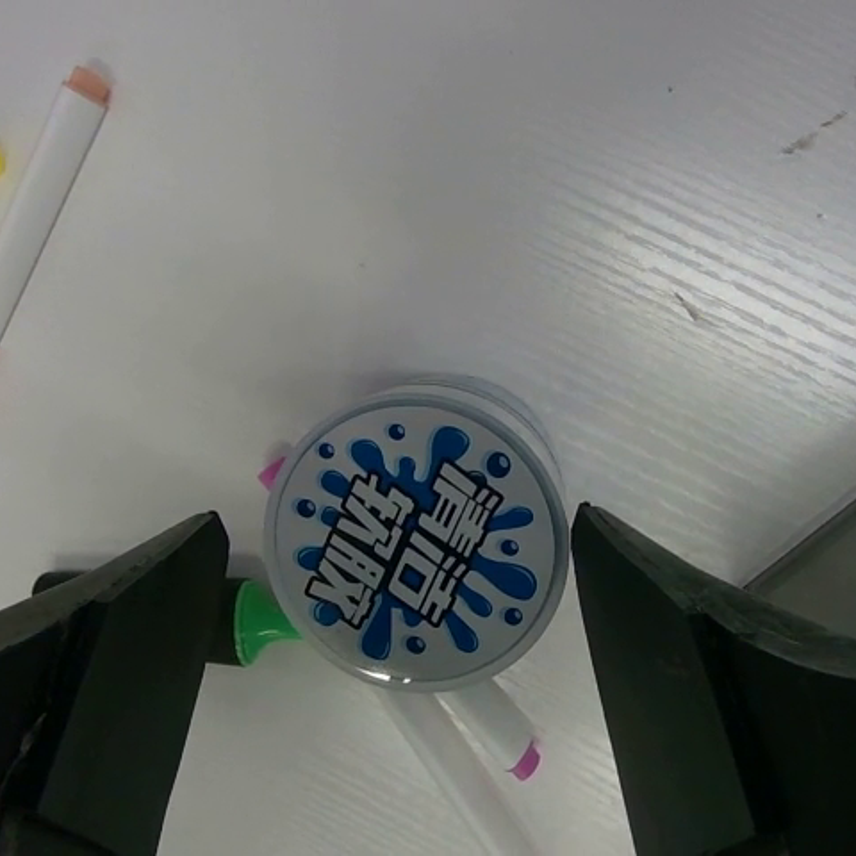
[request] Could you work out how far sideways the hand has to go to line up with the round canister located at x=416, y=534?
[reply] 0.4 cm to the right
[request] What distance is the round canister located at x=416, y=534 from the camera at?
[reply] 14.4 cm
